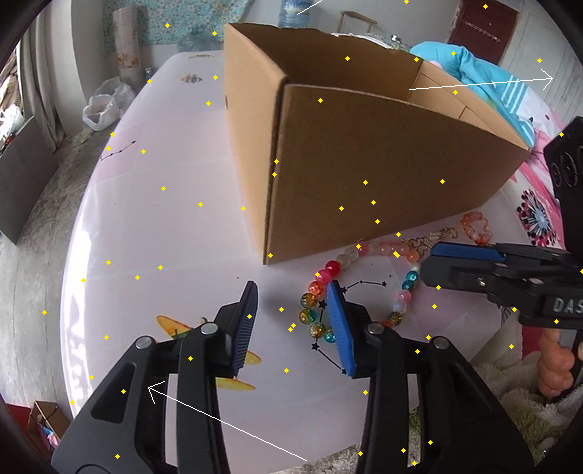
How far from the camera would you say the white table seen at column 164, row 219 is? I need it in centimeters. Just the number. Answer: 14.5
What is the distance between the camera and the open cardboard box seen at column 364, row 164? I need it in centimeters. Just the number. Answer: 8.2
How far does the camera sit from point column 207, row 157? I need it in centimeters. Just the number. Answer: 18.4
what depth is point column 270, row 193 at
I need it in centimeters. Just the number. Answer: 8.3
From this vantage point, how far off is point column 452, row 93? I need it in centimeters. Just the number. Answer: 20.8
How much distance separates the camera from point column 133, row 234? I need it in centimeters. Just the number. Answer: 13.4
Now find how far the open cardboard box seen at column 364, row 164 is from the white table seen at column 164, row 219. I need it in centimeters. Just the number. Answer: 13.9
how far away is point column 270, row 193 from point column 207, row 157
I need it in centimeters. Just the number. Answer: 13.3
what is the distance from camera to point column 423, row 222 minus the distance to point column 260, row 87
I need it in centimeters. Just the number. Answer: 11.1
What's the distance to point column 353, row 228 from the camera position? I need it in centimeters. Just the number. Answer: 13.1
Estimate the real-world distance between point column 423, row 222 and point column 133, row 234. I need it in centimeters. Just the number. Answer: 23.6
